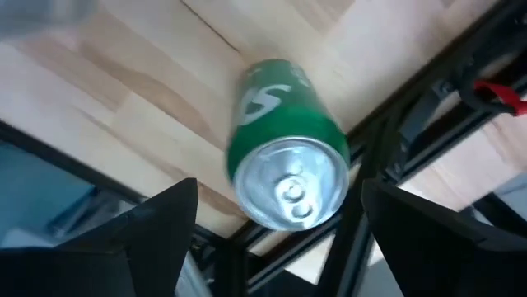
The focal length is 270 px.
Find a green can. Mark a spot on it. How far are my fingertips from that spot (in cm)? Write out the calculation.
Where the fingertips would meet: at (287, 191), depth: about 10.9 cm
Green can: at (288, 151), depth: about 11.8 cm
Forward = object depth - fingertip depth = 11.8 - 10.9 = 0.9 cm
Right of the fingertips: about 0.1 cm
Down from the fingertips: about -1.6 cm
Straight-line distance = sqrt(forward^2 + right^2 + down^2) = sqrt(0.9^2 + 0.1^2 + (-1.6)^2) = 1.8 cm
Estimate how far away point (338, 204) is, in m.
0.135
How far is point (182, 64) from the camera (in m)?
0.215
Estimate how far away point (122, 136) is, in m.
0.248
